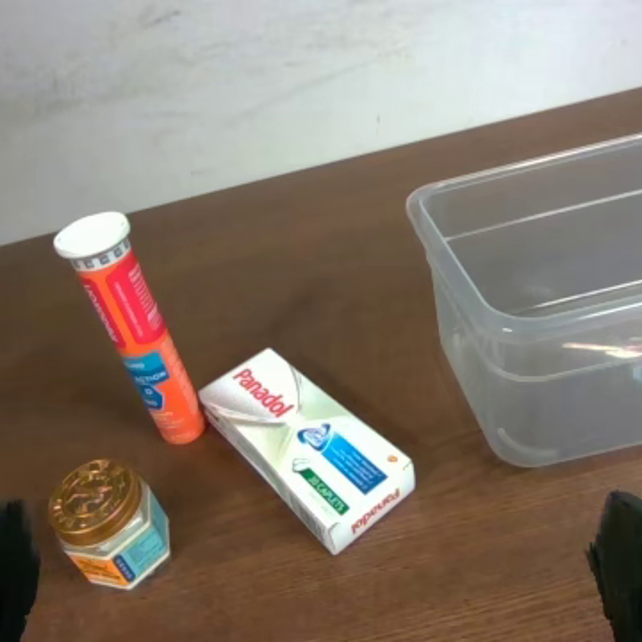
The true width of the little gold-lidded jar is 6 cm.
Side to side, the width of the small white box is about 5 cm.
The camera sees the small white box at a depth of 27 cm.
